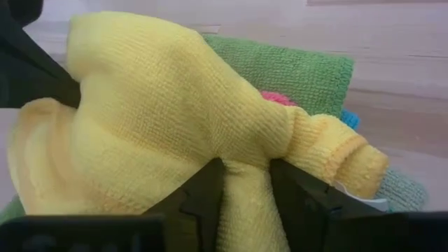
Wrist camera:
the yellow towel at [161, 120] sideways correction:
left: 4.0 centimeters
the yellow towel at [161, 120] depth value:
10.5 centimeters
